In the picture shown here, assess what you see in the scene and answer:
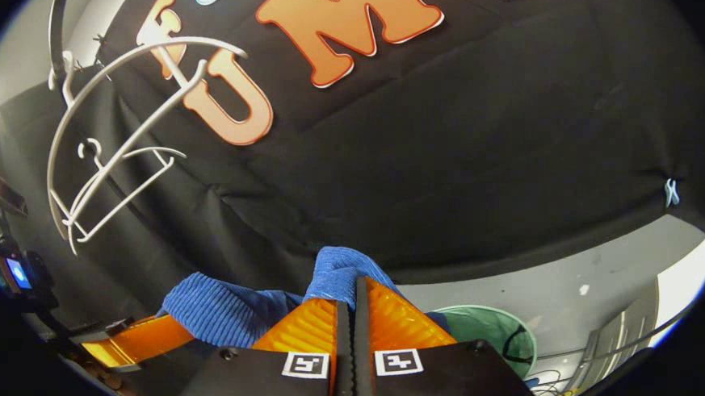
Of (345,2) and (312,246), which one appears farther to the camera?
(312,246)

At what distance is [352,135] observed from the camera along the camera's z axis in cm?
67.5

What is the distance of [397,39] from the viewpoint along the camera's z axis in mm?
473

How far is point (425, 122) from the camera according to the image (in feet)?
2.007

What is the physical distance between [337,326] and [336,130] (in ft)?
2.076

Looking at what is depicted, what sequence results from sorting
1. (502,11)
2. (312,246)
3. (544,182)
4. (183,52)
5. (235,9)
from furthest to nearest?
(312,246), (544,182), (183,52), (235,9), (502,11)

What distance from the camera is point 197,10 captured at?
44.9 cm

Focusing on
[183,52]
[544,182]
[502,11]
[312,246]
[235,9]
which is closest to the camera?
[502,11]

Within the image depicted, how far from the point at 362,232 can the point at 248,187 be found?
1.562 feet

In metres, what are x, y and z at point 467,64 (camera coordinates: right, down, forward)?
(0.270, -0.341, 0.480)

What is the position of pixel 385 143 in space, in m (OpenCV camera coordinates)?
(0.090, -0.166, 0.677)

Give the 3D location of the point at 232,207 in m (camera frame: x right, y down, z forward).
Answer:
(-0.469, 0.053, 0.946)

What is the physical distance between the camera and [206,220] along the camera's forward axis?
0.834 meters

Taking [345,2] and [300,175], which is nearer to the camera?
[345,2]

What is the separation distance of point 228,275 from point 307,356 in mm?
943

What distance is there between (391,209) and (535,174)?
0.488m

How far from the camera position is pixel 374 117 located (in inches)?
24.63

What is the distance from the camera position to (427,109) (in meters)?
0.584

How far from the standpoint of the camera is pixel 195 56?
537 mm

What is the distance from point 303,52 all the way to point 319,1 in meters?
0.155

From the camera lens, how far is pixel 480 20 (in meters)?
0.397

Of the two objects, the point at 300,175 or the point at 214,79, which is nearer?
the point at 214,79

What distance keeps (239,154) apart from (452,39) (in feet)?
2.417
